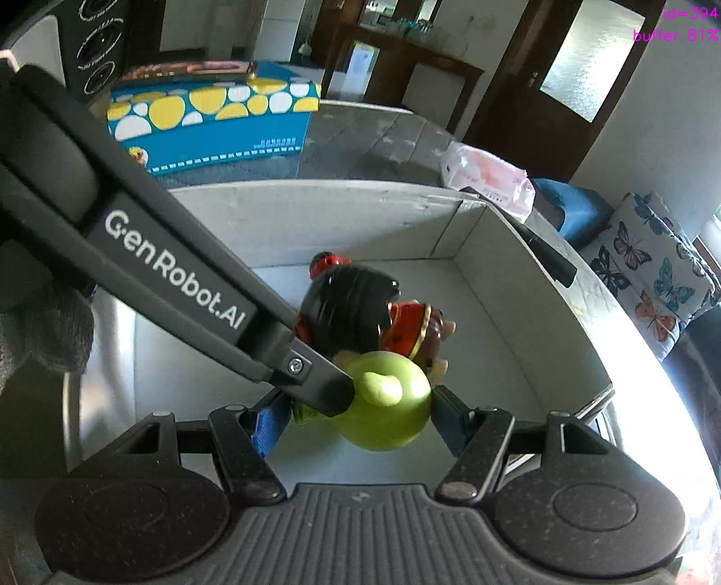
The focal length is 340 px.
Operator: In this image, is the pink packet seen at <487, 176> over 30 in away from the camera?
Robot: no
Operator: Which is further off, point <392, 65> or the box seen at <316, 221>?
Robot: point <392, 65>
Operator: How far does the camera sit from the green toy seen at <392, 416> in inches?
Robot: 5
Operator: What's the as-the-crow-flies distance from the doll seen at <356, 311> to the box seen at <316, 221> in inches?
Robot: 3
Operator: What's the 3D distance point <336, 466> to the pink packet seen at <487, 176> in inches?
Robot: 14
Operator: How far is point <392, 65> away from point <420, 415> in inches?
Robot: 118
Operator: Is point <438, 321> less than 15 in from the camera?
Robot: yes
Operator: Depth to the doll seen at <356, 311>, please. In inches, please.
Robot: 7
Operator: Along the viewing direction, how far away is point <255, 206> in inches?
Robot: 8
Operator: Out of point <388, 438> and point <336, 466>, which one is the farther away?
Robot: point <336, 466>
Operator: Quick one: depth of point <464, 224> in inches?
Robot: 11
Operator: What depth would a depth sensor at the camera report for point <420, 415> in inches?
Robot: 5
